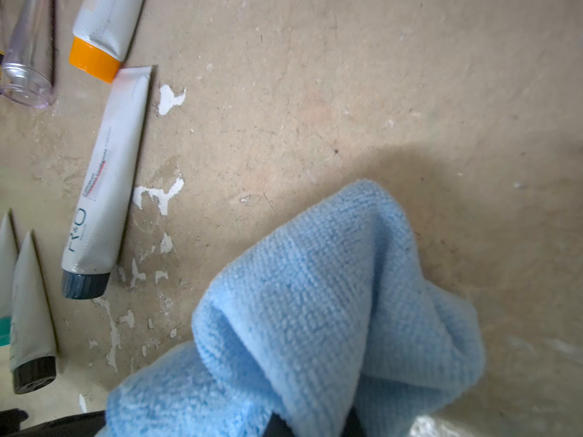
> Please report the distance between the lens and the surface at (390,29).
It's roughly 10.5 centimetres from the lens.
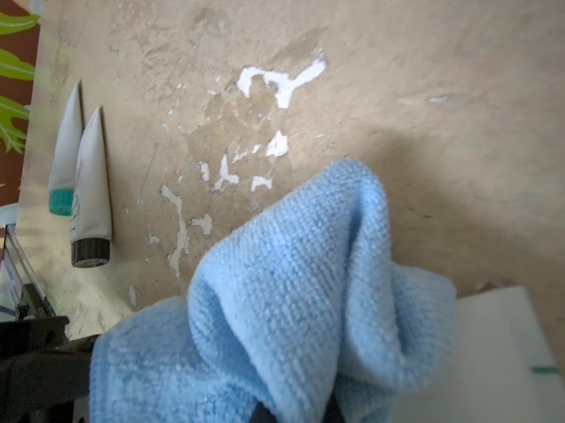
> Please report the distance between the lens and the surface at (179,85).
It's roughly 19.2 centimetres from the lens.
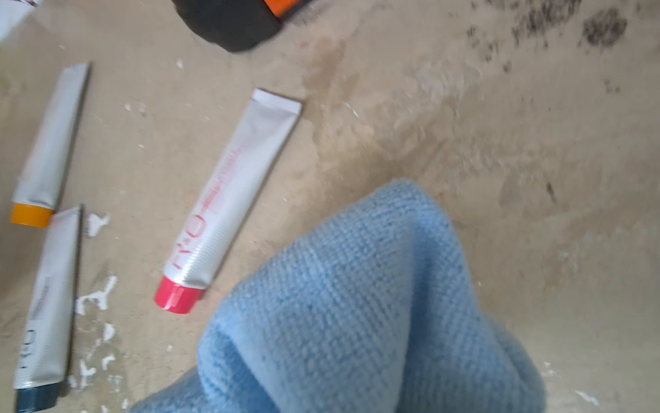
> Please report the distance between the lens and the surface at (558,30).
It's roughly 16.5 centimetres from the lens.
